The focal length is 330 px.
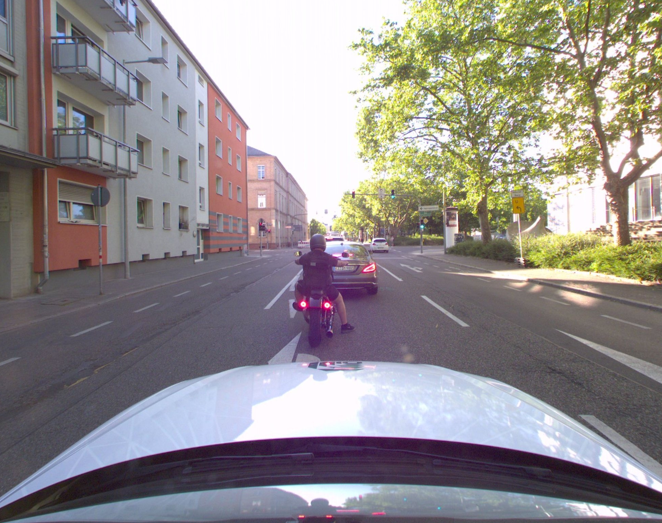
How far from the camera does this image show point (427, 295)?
8653mm

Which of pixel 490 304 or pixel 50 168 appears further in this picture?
pixel 50 168

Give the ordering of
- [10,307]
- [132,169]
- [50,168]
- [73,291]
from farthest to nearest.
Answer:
1. [132,169]
2. [73,291]
3. [50,168]
4. [10,307]

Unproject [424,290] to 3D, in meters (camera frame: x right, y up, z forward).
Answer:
(2.66, -0.79, 9.40)

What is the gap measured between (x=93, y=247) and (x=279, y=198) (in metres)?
43.2

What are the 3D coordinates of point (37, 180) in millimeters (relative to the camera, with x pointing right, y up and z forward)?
(-8461, 2330, 9358)

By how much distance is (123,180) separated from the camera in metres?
13.0

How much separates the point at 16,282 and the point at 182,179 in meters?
11.1

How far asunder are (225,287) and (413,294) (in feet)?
20.1

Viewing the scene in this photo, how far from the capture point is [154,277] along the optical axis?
13802mm

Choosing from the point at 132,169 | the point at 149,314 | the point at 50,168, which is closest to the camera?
the point at 149,314

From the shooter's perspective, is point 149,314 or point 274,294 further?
point 274,294

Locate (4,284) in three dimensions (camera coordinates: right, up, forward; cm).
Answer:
(-878, -60, 896)

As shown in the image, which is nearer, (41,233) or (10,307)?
(10,307)

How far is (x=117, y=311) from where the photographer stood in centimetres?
771

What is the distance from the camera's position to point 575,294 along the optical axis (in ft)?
29.1

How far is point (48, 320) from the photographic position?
7135 mm

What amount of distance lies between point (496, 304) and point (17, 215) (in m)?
12.6

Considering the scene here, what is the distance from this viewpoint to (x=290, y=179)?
6246 cm

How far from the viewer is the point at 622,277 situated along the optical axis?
1019 cm

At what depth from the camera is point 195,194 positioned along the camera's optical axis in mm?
19900

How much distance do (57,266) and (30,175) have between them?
2723 mm

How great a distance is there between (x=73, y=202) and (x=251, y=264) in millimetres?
11330
